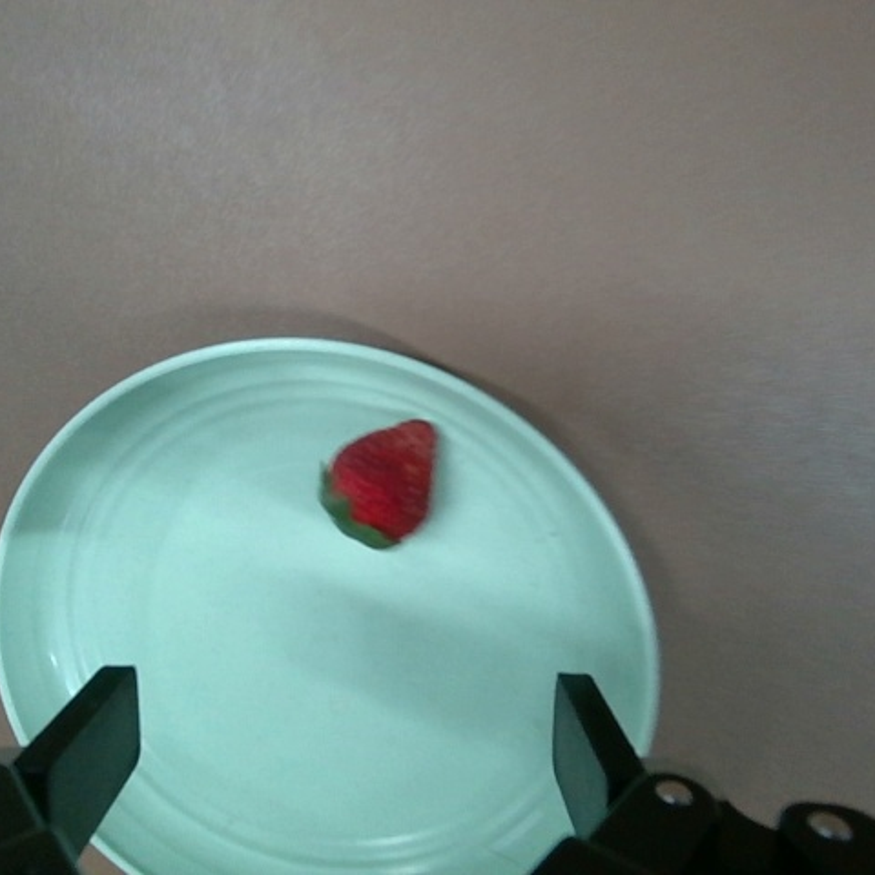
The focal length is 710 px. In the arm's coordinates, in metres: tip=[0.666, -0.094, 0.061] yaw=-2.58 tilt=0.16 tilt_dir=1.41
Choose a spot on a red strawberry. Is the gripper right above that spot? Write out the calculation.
Red strawberry: pixel (376, 483)
Spot straight below the gripper: (379, 602)
Gap right in the picture ≈ 0.003 m
Gap up in the picture ≈ 0.046 m
Picture right, in the arm's axes = (cos(yaw), sin(yaw)) = (cos(-2.58), sin(-2.58)) = (-0.846, -0.533)
Picture up, in the arm's axes = (-sin(yaw), cos(yaw)) = (0.533, -0.846)
Move = gap right × picture right + gap up × picture up = 0.003 × (-0.846, -0.533) + 0.046 × (0.533, -0.846) = (0.022, -0.041) m
Target = tip + move = (0.666, -0.094) + (0.022, -0.041) = (0.688, -0.135) m
Length of the move = √(0.022² + (-0.041)²) = 0.047 m
Lined up (within 0.02 m)? 0.047 ≥ 0.02, so no
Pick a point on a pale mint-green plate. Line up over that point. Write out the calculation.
Pale mint-green plate: pixel (347, 697)
Spot straight below the gripper: (379, 602)
Gap right in the picture ≈ -0.012 m
Gap up in the picture ≈ -0.034 m
Picture right, in the arm's axes = (cos(yaw), sin(yaw)) = (cos(-2.58), sin(-2.58)) = (-0.846, -0.533)
Picture up, in the arm's axes = (-sin(yaw), cos(yaw)) = (0.533, -0.846)
Move = gap right × picture right + gap up × picture up = -0.012 × (-0.846, -0.533) + (-0.034) × (0.533, -0.846) = (-0.008, 0.035) m
Target = tip + move = (0.666, -0.094) + (-0.008, 0.035) = (0.658, -0.059) m
Length of the move = √((-0.008)² + 0.035²) = 0.036 m
Lined up already (within 0.02 m)? 0.036 ≥ 0.02, so no
